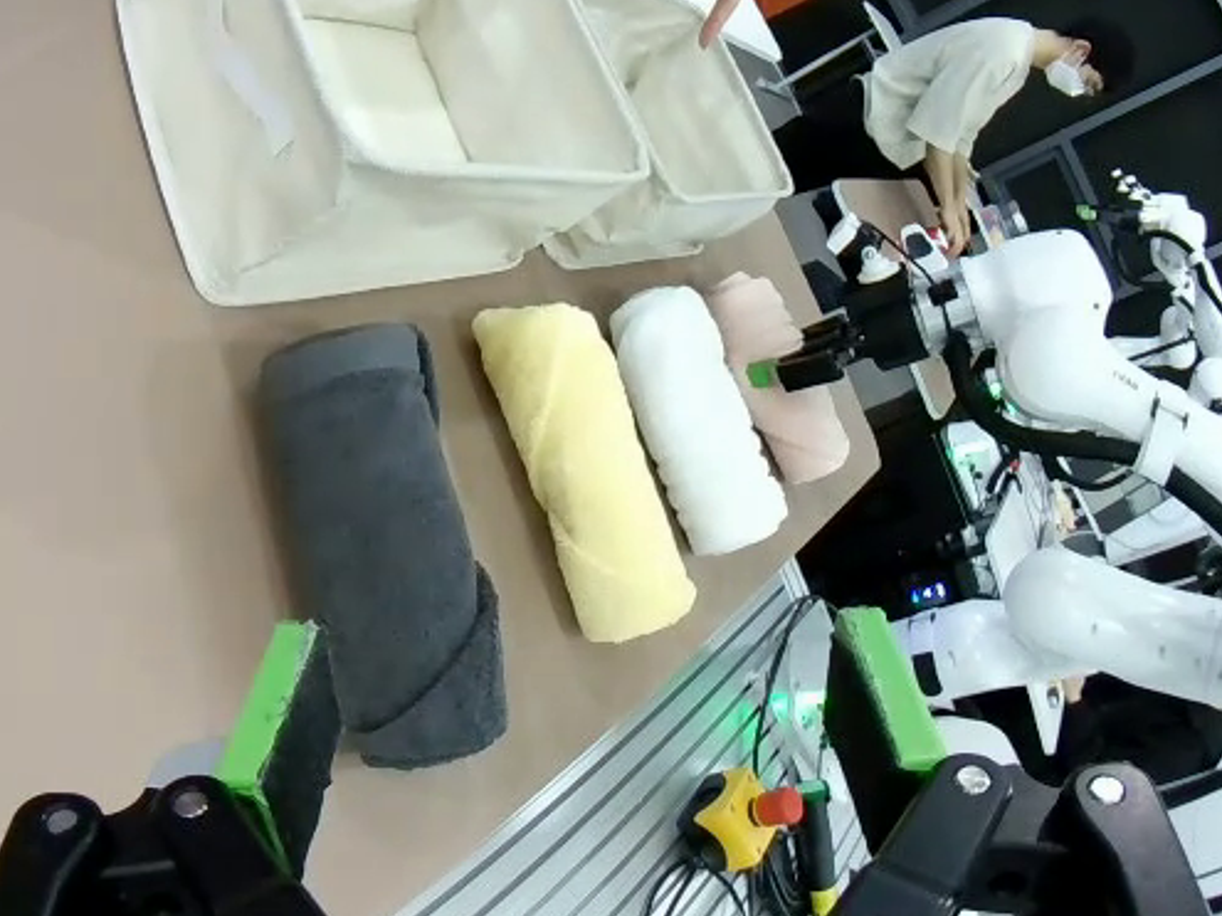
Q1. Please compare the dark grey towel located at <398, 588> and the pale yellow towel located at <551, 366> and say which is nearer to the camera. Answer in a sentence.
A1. Pretty sure it's the dark grey towel.

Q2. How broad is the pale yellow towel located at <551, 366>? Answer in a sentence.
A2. It measures about 7.3 centimeters.

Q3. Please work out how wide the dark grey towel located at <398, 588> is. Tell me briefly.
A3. Roughly 8.4 centimeters.

